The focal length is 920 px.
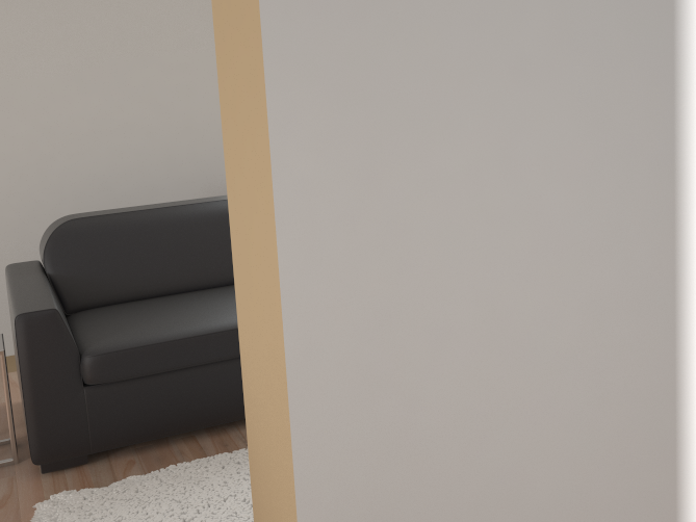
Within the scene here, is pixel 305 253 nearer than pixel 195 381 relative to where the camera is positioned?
Yes

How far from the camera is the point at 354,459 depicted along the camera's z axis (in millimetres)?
1362

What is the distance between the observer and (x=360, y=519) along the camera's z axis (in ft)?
4.55

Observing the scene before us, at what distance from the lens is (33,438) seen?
3587mm

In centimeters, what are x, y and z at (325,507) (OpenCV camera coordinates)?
(-3, 35, 136)

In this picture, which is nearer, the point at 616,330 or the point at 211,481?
the point at 616,330

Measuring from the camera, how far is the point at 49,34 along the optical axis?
4.80 metres

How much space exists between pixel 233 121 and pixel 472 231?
15.5 inches

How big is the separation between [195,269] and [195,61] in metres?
1.43

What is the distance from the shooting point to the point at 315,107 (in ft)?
4.03

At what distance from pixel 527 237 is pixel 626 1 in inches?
15.9

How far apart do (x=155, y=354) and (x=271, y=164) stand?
101 inches

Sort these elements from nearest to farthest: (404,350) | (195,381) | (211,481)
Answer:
(404,350) < (211,481) < (195,381)

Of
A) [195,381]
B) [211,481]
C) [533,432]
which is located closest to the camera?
[533,432]

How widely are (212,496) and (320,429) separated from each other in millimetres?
2115

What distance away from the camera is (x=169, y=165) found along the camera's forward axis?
5178mm

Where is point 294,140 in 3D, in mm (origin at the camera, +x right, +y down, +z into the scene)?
(-71, -162, 1227)

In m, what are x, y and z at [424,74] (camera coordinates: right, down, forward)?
(0.11, -0.26, 1.28)

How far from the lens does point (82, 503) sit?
132 inches

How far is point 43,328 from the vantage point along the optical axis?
138 inches

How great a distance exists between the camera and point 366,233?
1.30 metres

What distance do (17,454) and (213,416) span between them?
77cm

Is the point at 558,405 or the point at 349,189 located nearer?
the point at 349,189
